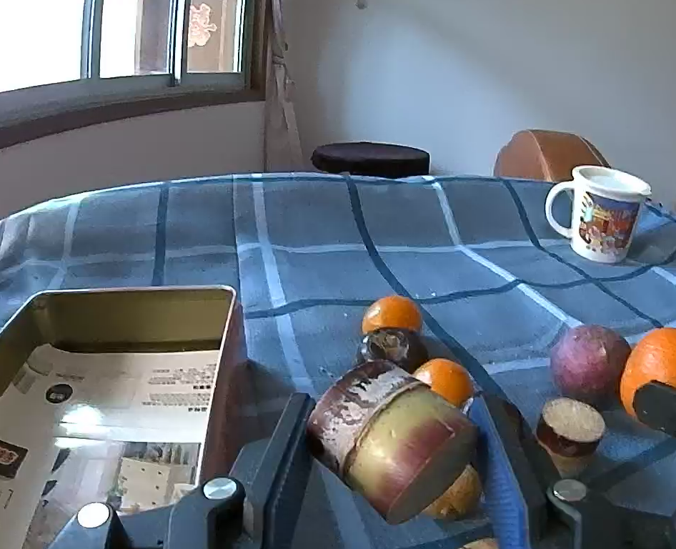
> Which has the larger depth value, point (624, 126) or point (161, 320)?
It's point (624, 126).
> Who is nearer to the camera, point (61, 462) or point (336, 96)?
I'd say point (61, 462).
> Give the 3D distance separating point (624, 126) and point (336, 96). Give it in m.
About 1.76 meters.
